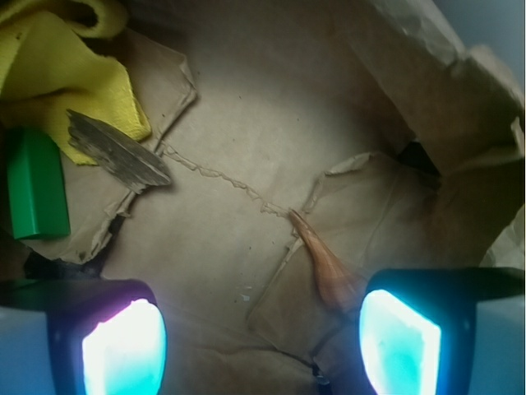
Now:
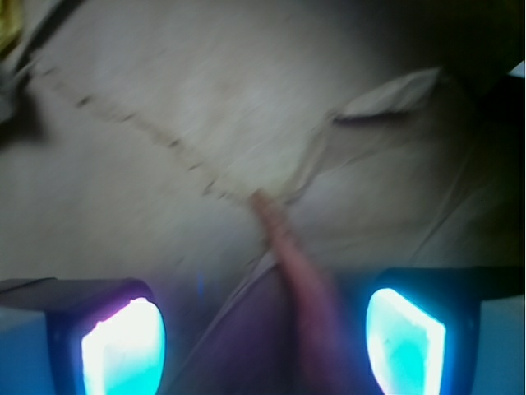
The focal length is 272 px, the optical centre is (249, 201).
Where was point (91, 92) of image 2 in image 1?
[198, 163]
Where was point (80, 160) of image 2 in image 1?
[194, 199]
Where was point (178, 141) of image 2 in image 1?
[247, 186]
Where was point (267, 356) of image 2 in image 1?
[299, 296]
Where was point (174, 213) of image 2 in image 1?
[246, 223]
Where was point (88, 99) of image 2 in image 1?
[196, 166]
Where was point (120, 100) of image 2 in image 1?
[214, 166]
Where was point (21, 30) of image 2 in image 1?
[152, 131]
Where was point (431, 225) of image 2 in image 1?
[378, 220]
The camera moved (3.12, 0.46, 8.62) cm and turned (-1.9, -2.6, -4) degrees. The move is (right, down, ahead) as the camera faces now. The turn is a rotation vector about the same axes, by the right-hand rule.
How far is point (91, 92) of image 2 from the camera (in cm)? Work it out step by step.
Match in image 1: (198, 163)
Lens distortion: too large to triangulate
Depth by eye: about 8.9 cm
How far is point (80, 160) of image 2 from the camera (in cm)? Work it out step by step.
Match in image 1: (194, 199)
Lens distortion: too large to triangulate
Depth by eye: about 9.1 cm
